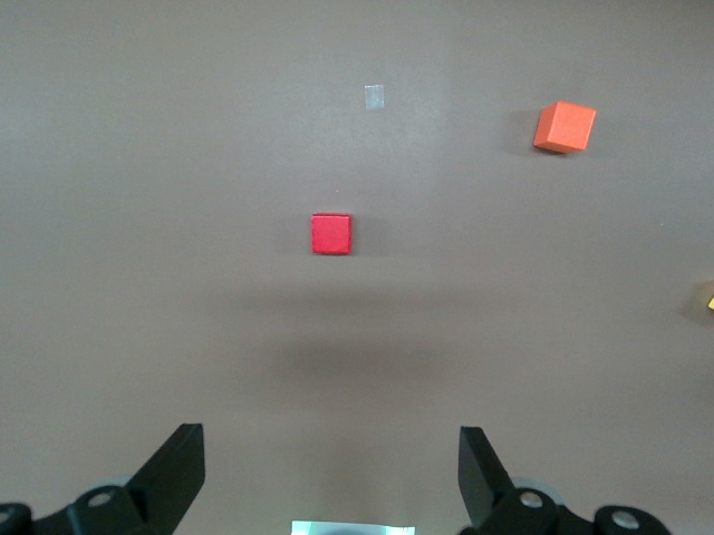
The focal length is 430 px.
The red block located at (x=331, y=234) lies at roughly 55.1 cm from the camera.
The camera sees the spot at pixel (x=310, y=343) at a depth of 62.7 cm.
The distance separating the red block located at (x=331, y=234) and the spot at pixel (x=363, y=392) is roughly 24.8 cm.
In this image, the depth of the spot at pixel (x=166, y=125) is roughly 57.1 cm.
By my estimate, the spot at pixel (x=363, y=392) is 64.1 cm from the camera.
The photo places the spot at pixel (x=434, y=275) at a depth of 60.8 cm.
